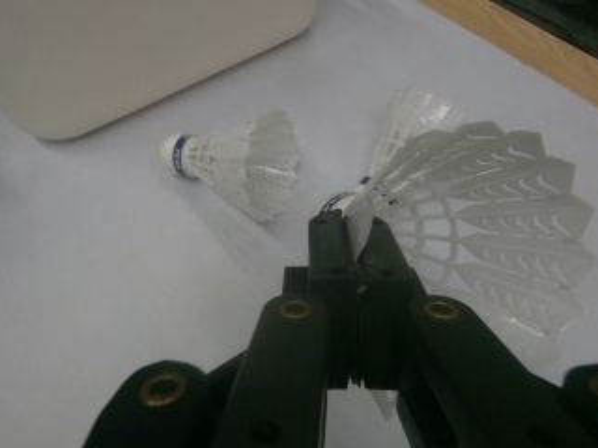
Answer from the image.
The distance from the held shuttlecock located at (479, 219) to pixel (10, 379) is 22.0 cm.
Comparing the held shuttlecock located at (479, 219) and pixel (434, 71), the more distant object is pixel (434, 71).
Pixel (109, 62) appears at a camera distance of 23.6 cm.
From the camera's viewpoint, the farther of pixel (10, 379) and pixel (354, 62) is pixel (354, 62).
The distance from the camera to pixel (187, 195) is 25.2 cm.
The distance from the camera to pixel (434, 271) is 16.1 cm.
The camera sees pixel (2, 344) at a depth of 20.1 cm.
